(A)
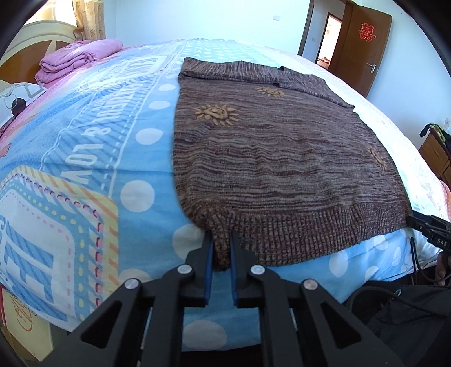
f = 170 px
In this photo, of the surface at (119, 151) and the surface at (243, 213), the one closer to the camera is the surface at (243, 213).
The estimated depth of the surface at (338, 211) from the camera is 13.9 cm.
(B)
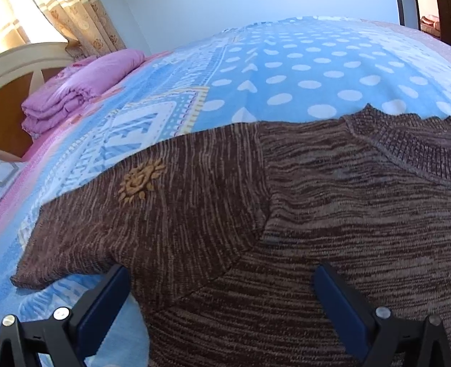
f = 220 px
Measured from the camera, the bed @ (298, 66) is 31.1 cm away.
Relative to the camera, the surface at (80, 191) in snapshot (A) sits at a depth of 12.0 cm.
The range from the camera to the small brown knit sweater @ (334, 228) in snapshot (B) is 11.3 cm.
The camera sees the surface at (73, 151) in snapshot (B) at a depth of 34.6 cm.
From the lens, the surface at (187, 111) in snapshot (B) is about 27.3 cm away.
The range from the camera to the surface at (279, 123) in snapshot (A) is 20.5 cm.
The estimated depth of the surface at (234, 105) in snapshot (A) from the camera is 21.7 cm.
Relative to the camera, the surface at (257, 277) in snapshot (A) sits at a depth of 6.8 cm.
